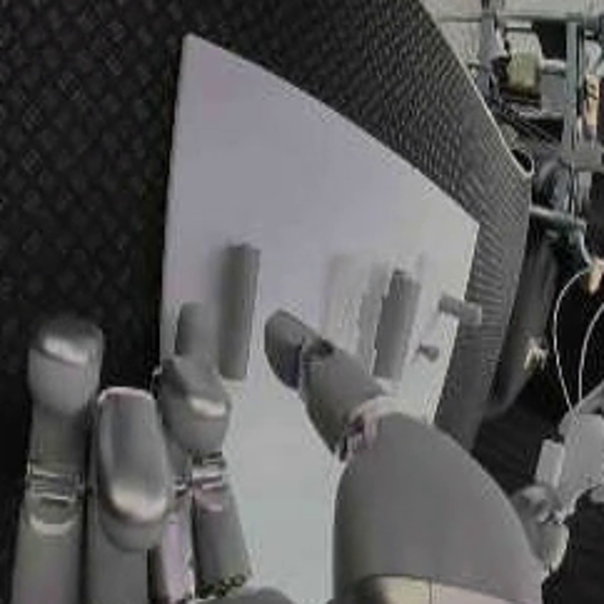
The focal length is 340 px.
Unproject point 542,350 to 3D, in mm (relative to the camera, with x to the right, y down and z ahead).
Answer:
(1318, 142, 1598)

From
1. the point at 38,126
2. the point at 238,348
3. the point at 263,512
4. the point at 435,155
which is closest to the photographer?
the point at 38,126

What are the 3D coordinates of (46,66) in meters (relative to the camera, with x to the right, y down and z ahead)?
(-0.086, -0.075, 0.091)

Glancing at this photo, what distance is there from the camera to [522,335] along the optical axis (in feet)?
4.09

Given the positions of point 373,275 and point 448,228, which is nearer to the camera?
point 373,275

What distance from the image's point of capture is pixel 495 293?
533 millimetres

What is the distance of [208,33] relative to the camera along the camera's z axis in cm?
13.2

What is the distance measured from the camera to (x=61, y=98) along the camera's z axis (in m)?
0.10

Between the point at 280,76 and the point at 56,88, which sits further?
the point at 280,76

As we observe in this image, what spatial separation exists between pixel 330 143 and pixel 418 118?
0.371 ft

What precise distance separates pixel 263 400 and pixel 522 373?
5.319 feet

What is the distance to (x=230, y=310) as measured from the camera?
147mm

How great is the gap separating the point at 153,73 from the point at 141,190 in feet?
0.13

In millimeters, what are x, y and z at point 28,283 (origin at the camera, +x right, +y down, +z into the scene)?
(-99, -11, 98)

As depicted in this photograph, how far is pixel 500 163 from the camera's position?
44.4 centimetres

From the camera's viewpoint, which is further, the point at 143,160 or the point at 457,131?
the point at 457,131

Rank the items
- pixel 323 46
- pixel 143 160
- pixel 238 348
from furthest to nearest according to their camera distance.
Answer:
pixel 323 46
pixel 238 348
pixel 143 160

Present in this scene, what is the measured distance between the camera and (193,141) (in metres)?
0.13

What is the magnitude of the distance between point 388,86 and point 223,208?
15.1cm

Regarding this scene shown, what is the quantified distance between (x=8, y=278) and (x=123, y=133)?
0.06 meters

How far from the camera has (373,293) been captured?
225 mm

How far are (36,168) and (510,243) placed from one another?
652 mm

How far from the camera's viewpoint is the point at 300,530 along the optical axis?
25.1 cm
